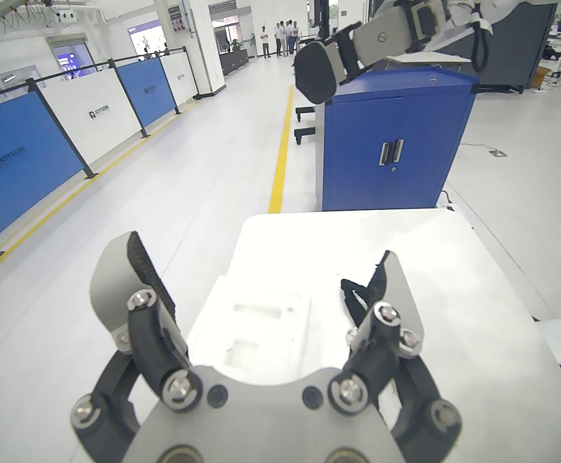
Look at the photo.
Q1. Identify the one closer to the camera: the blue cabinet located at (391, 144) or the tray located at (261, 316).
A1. Between the blue cabinet located at (391, 144) and the tray located at (261, 316), the one more in the foreground is the tray.

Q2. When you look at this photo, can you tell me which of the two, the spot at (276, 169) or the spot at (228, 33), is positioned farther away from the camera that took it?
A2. Comparing the spot at (276, 169) with the spot at (228, 33), the object at greater depth is the spot at (228, 33).

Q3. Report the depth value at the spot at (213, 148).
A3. The distance from the camera to the spot at (213, 148) is 2.90 meters.

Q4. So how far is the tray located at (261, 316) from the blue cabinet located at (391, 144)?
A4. The blue cabinet located at (391, 144) lies at a distance from the tray located at (261, 316) of about 1.02 meters.

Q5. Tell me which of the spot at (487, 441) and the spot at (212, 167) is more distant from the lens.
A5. Ranking the spot at (487, 441) and the spot at (212, 167) by depth, the farther comes out as the spot at (212, 167).

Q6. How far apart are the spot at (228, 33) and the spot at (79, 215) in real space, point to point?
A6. The distance from the spot at (228, 33) to the spot at (79, 215) is 6.80 meters.

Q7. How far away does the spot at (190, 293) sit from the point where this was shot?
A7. The depth of the spot at (190, 293) is 1.23 meters.

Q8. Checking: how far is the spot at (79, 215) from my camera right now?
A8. The depth of the spot at (79, 215) is 2.02 meters.

